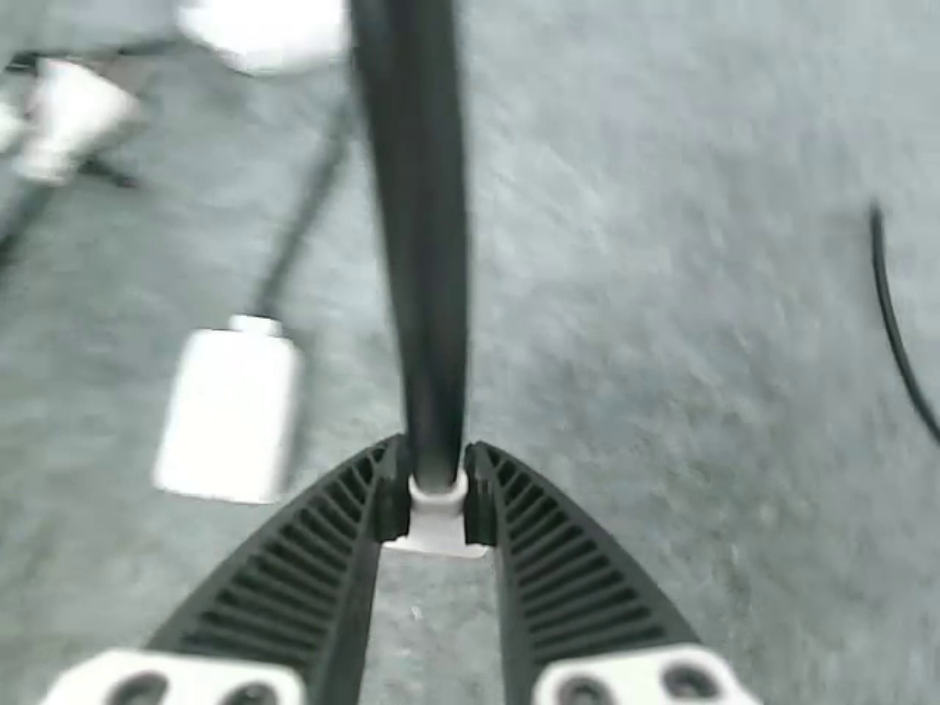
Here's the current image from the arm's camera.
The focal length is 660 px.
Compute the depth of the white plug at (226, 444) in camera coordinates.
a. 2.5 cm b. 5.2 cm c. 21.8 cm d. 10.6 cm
c. 21.8 cm
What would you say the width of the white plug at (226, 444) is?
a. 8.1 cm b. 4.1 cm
b. 4.1 cm
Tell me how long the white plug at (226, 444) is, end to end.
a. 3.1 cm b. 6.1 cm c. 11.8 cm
b. 6.1 cm
